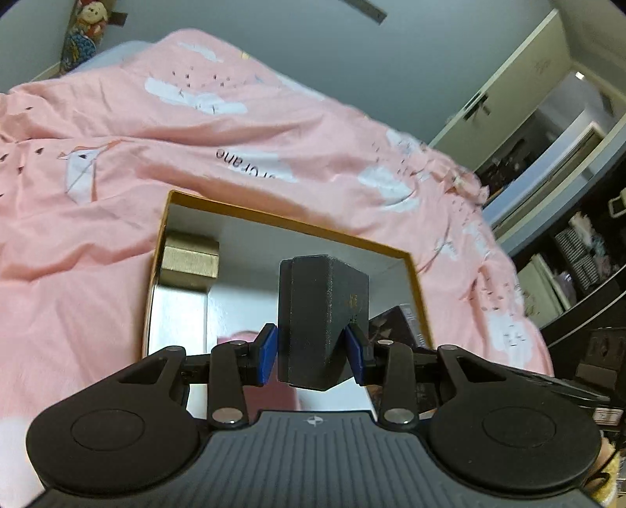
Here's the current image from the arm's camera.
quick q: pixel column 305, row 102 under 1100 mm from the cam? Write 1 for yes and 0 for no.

1

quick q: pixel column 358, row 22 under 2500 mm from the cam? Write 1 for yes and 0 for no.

1

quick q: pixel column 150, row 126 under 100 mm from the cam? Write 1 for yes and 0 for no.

0

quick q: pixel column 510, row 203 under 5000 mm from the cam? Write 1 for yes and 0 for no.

1

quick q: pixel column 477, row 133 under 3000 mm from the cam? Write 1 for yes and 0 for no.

1

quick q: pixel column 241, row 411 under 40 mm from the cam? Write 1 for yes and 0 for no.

0

